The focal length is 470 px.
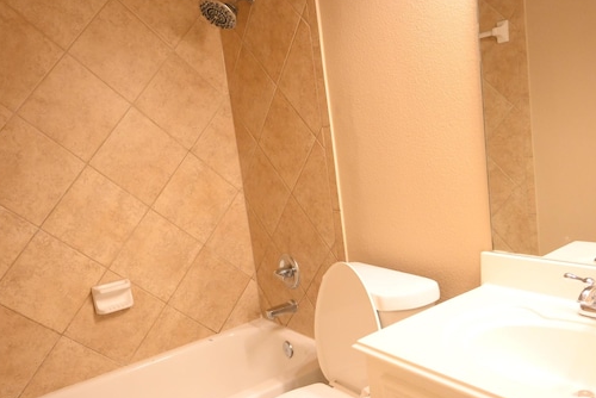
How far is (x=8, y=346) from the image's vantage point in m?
1.92

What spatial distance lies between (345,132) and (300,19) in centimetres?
47

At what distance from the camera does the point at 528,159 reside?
3.91 feet

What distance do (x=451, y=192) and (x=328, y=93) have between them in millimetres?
632

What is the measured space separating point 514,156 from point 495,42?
11.6 inches

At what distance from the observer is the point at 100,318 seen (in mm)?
2107

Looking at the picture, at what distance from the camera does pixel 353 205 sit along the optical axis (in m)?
1.75

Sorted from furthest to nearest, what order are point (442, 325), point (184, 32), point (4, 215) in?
point (184, 32) → point (4, 215) → point (442, 325)

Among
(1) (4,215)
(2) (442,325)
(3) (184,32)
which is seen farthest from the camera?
(3) (184,32)

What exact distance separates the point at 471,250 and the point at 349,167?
563mm

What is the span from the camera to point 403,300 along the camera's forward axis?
1.30 m

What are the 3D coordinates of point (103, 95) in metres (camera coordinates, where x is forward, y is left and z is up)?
(2.10, 0.84, 0.45)

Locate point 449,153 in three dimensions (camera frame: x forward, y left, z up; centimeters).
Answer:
(134, -43, 13)

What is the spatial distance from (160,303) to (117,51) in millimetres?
1149

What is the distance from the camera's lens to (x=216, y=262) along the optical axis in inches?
94.1

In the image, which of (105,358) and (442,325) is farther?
(105,358)

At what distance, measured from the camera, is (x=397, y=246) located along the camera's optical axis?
1.59m

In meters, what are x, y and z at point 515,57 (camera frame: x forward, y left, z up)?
(1.19, -0.54, 0.35)

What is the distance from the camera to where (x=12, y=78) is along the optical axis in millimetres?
1936

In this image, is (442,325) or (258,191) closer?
(442,325)

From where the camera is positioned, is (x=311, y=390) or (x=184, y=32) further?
(x=184, y=32)

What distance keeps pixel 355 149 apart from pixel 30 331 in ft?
4.99

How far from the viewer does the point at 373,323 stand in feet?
4.40
